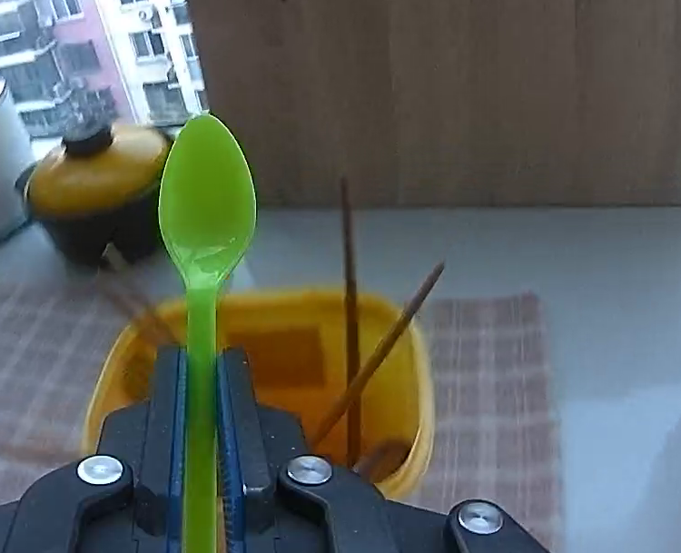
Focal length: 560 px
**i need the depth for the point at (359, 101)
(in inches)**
19.0

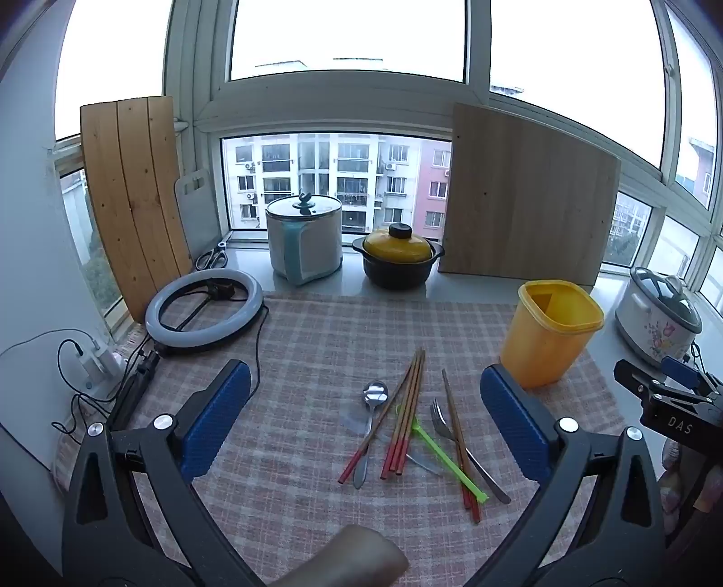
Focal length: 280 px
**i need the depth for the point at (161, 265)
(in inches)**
19.6

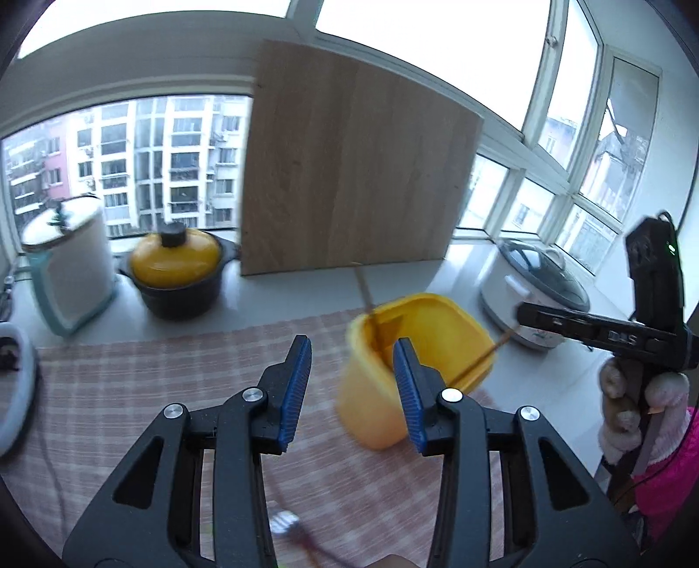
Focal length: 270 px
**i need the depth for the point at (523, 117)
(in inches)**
29.6

